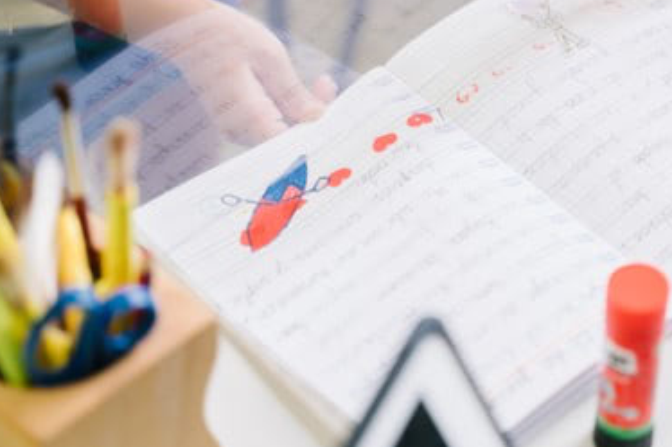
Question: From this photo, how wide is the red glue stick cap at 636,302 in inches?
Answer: 1.0 inches

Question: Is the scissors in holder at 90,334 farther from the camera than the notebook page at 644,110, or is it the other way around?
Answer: the notebook page

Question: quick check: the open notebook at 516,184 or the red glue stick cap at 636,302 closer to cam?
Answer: the red glue stick cap

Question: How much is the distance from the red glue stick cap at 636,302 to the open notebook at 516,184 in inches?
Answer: 7.7 inches

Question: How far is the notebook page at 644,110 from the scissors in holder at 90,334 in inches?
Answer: 17.1 inches

